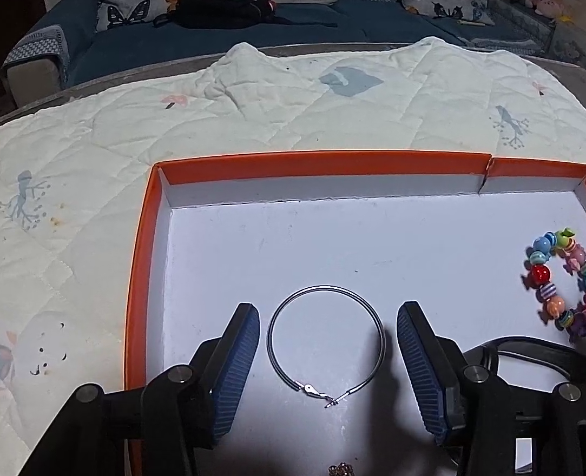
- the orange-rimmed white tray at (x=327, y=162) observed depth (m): 0.16
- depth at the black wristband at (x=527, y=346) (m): 0.12
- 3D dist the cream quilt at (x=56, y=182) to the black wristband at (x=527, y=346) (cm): 28
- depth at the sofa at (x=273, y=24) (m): 1.09
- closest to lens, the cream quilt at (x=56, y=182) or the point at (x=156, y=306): point at (x=156, y=306)
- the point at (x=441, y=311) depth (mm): 142
